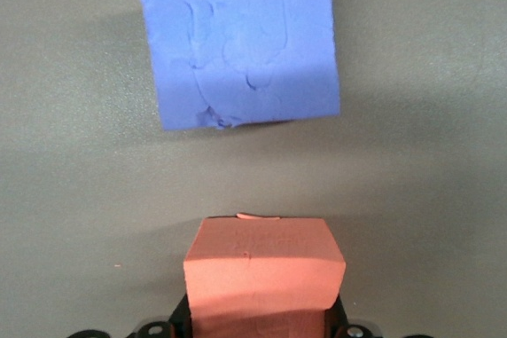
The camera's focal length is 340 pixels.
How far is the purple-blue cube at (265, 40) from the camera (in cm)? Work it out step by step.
True span ≈ 6.0 cm
Opposite edges: (150, 50), (333, 35)
Span in the image = √((333 − 150)² + (50 − 35)²) = 184 px
Depth = focal length × true span ÷ span in the image = 340 × 6.0 ÷ 184 = 11.1 cm
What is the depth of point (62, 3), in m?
0.16
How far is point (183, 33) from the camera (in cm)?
11.1
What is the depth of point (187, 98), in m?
0.11
